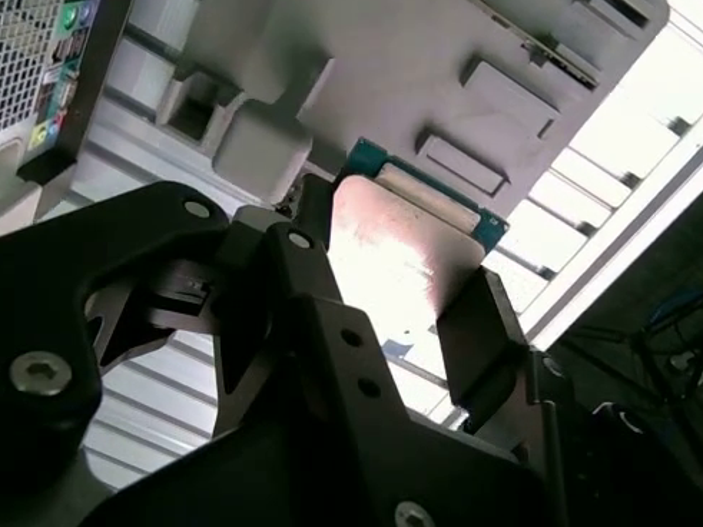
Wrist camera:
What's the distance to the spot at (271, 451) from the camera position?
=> 7.3 cm
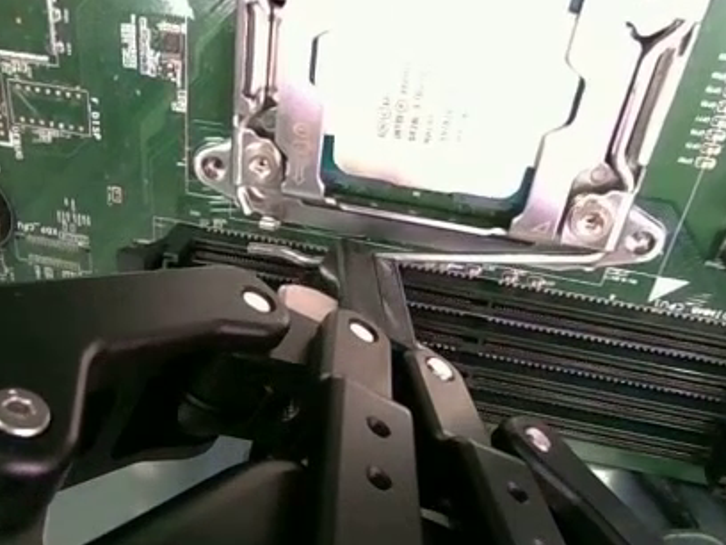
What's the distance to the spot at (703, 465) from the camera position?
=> 17.7 cm
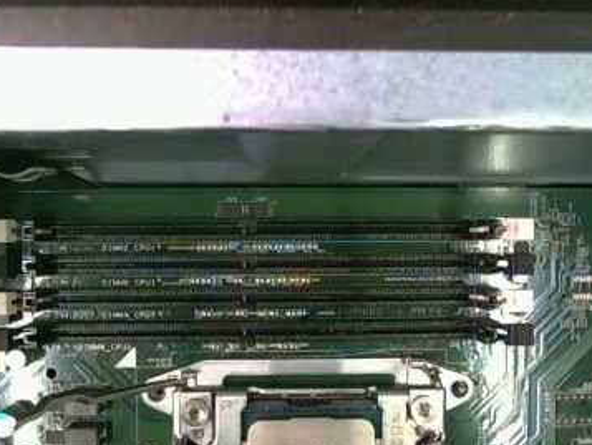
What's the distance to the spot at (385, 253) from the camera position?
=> 20.4 cm
